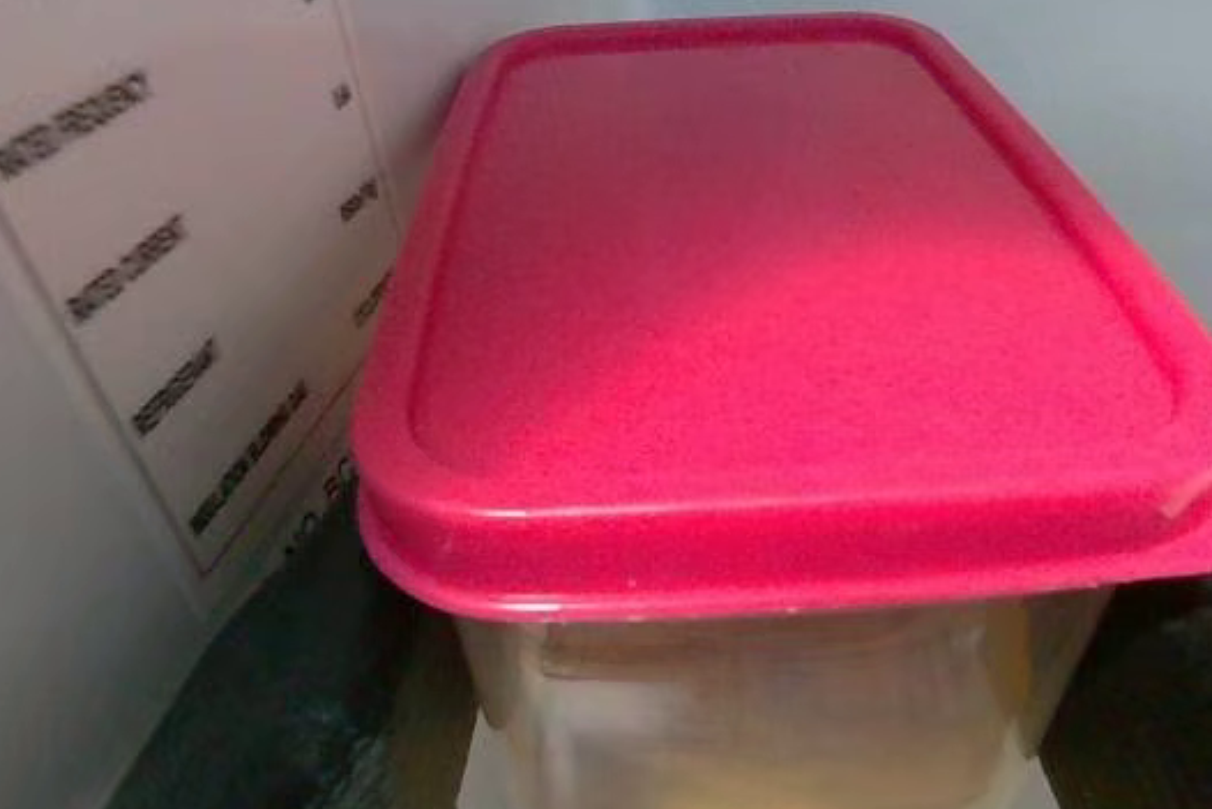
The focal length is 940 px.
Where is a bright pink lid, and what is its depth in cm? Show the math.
Position in the image: (763, 326)
Endpoints: (379, 334), (1173, 292)
Apparent size = √((1173 − 379)² + (334 − 292)²) = 795 px
Physical size ≈ 5.9 cm
Depth = focal length × physical size ÷ apparent size = 940 × 5.9 ÷ 795 = 7.0 cm
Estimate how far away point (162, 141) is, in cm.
6.6
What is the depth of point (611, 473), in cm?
5.6
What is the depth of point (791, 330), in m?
0.067
